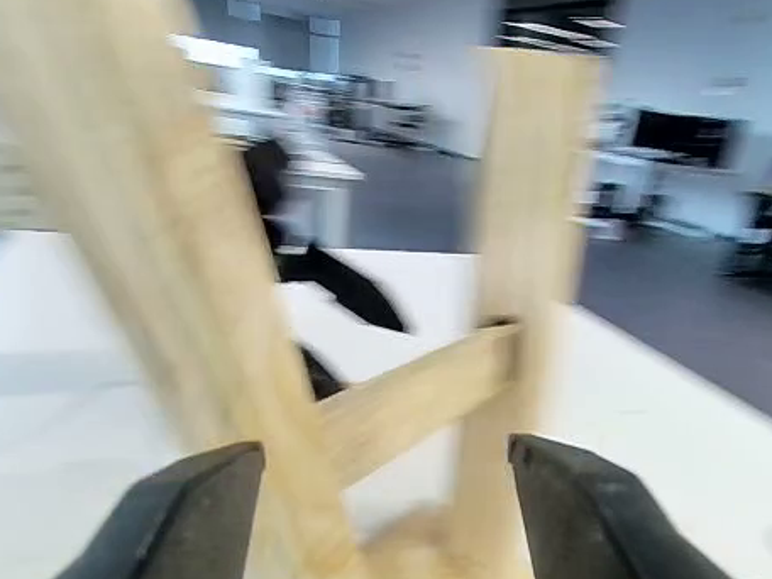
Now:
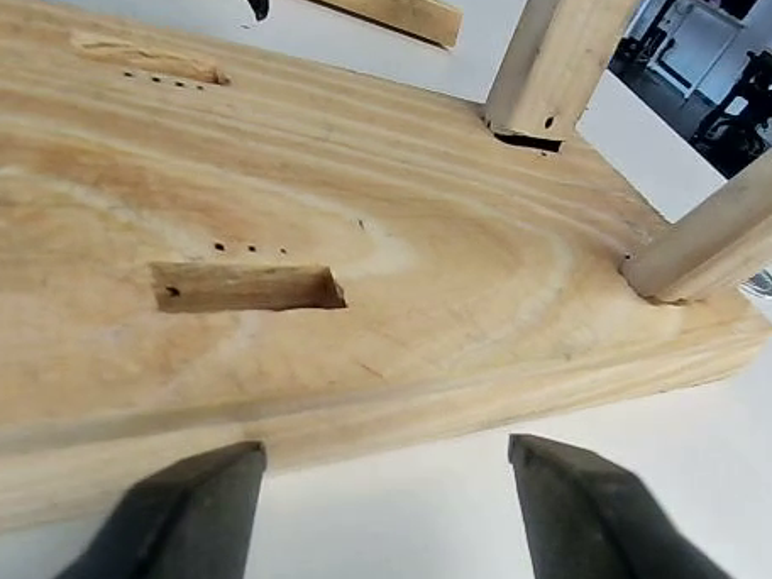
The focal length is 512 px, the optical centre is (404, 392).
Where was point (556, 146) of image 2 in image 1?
hidden
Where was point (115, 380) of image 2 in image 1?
out of view
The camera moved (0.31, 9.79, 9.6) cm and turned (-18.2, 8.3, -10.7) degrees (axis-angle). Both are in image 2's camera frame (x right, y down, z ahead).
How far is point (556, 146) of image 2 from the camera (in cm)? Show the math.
In image 1: hidden, so can't triangulate
Depth by eye ≈ 24.3 cm
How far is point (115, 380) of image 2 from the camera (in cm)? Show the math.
In image 1: out of view, so can't triangulate
Depth by eye ≈ 9.3 cm
